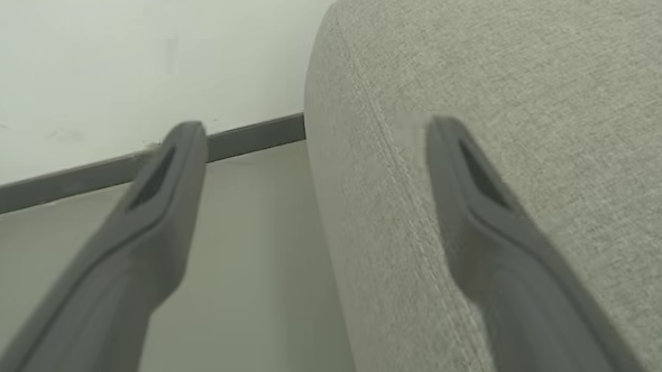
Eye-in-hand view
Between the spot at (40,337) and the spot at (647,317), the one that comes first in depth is the spot at (40,337).
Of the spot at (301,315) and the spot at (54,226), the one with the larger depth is the spot at (54,226).
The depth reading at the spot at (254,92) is 77.0 centimeters.
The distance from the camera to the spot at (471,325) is 20.8 centimeters.
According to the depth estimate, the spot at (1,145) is 74.0 centimeters from the camera.
